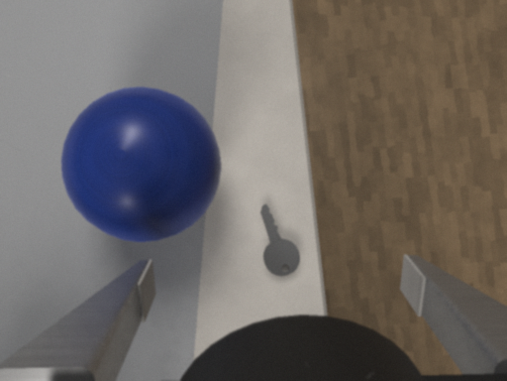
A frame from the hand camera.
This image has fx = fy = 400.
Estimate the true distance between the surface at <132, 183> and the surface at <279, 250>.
9.0 centimetres

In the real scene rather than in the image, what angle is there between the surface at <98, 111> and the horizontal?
39°

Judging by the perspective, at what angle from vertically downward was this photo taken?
3°

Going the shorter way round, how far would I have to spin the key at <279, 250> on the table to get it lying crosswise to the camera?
63°

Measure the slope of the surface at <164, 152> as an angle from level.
24°

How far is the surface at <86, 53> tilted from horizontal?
0°

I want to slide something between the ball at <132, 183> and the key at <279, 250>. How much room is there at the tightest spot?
3.0 centimetres

